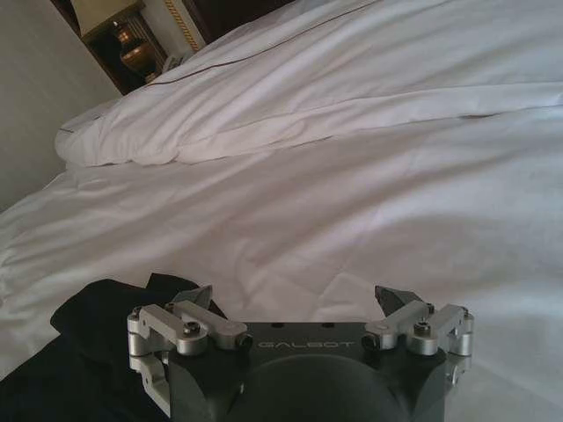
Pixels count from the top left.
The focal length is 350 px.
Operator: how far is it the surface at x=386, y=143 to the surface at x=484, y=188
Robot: Roughly 11.5 cm.
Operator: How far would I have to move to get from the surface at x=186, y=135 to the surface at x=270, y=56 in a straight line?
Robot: Roughly 20.9 cm.
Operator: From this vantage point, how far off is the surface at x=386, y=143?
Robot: Roughly 36.7 cm.
